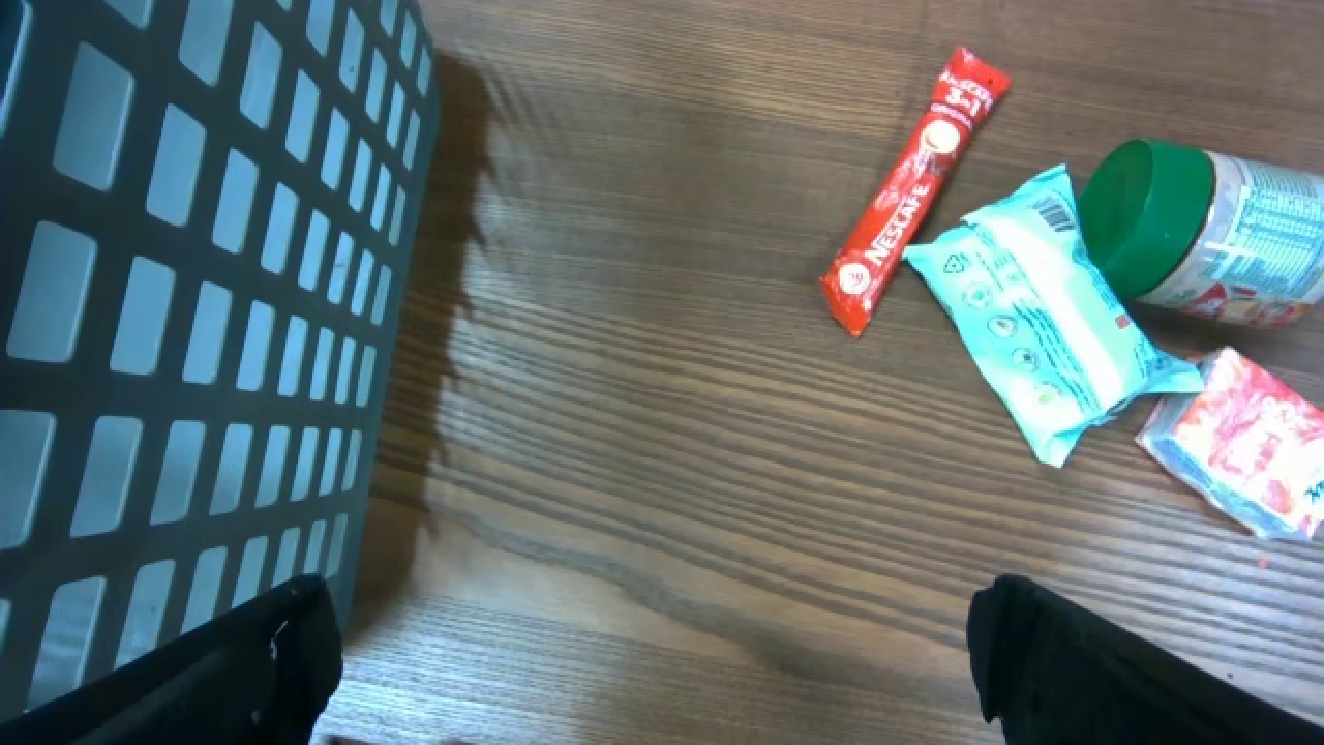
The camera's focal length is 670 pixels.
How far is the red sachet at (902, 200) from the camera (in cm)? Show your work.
Actual span ≈ 14.9 cm
Opposite edges: (834, 315), (984, 65)
Apparent span = √((984 − 834)² + (315 − 65)²) = 292 px
Depth = focal length × actual span / apparent span = 670 × 14.9 / 292 = 34.2 cm
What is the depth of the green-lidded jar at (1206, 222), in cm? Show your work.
Actual span ≈ 6.4 cm
Opposite edges: (1186, 310), (1222, 155)
Apparent span = √((1222 − 1186)² + (310 − 155)²) = 159 px
Depth = focal length × actual span / apparent span = 670 × 6.4 / 159 = 27.0 cm
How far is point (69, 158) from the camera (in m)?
0.127
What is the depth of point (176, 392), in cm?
16.5
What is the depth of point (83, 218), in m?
0.132
